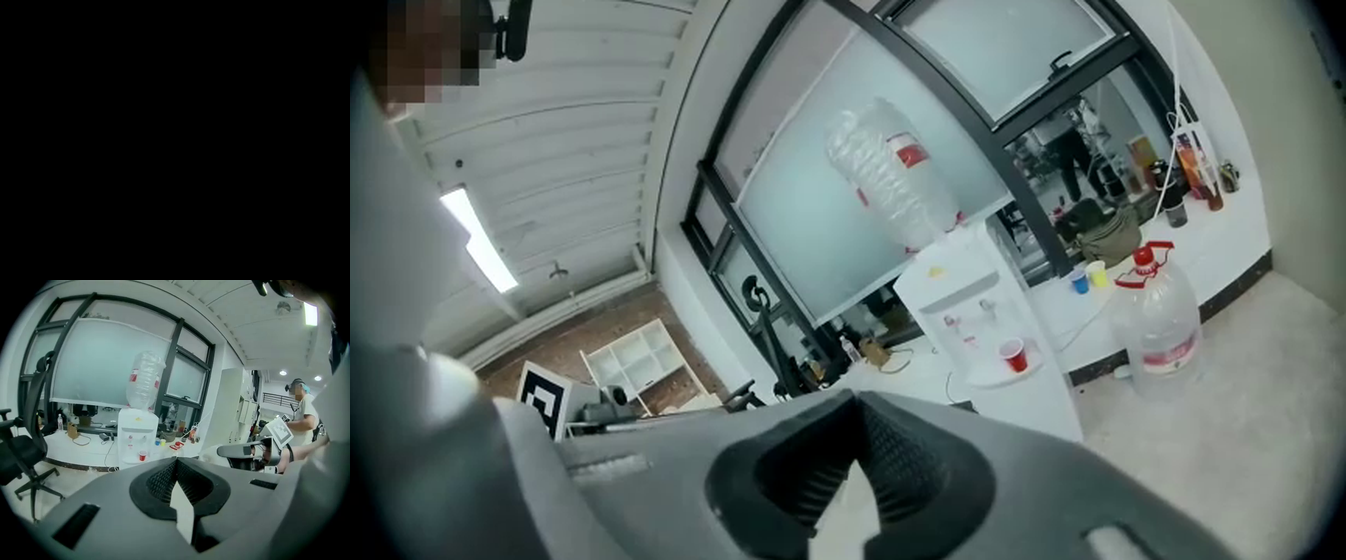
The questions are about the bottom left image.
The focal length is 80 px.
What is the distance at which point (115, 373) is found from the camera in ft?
2.87

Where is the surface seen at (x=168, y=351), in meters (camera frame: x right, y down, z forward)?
(-0.108, -1.064, 1.091)

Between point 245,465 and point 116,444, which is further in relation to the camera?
point 116,444

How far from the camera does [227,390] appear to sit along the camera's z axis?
126.5 centimetres

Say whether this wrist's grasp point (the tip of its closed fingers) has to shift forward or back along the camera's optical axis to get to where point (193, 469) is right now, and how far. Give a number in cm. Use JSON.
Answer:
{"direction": "back", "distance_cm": 3.1}

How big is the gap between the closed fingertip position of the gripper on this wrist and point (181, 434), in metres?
1.49

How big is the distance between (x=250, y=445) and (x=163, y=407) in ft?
4.52

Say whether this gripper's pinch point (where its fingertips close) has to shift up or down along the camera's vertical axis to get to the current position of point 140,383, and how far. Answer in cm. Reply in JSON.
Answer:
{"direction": "up", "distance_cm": 32.0}

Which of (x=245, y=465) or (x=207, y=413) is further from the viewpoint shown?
(x=207, y=413)

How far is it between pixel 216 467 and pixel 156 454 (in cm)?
113.6

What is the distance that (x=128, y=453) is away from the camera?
62.4cm

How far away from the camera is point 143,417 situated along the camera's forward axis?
592 millimetres

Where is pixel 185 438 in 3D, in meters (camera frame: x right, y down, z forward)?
(0.178, 0.347, 1.428)

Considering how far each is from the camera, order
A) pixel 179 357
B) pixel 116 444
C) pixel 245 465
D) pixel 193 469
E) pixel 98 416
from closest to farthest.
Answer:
pixel 193 469, pixel 245 465, pixel 116 444, pixel 98 416, pixel 179 357

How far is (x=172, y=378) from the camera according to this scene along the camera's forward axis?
1.28m

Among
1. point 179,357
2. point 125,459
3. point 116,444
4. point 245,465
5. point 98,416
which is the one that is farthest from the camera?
point 179,357

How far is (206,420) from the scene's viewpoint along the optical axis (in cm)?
156.6

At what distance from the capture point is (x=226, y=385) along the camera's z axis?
1.27m

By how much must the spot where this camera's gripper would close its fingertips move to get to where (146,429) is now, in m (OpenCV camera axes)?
(-0.239, 0.029, 0.520)

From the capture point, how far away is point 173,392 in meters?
1.36

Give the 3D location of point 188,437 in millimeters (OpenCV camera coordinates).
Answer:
(255, 344, 1543)

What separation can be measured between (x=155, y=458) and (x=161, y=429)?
617mm

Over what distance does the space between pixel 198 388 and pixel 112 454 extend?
1.81 meters

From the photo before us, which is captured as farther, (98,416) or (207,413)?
(207,413)

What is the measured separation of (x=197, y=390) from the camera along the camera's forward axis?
1632 mm

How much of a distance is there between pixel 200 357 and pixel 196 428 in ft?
4.94

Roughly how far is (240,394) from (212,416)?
61.7 cm
